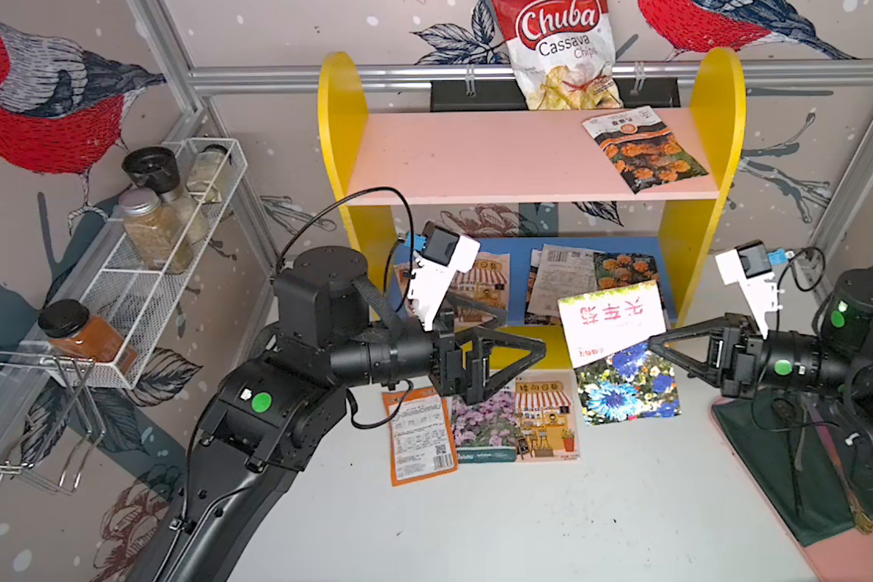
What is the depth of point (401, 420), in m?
0.98
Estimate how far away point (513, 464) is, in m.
0.94
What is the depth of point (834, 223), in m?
1.20
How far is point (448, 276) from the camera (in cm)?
50.8
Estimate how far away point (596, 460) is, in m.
0.93
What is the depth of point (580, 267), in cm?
100.8
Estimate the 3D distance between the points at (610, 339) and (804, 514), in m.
0.53
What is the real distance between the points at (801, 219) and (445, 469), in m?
0.92
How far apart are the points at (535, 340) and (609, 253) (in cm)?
54.3
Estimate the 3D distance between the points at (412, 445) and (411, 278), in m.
0.52
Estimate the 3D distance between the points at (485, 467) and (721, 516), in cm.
37.4
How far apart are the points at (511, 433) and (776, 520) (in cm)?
43.1
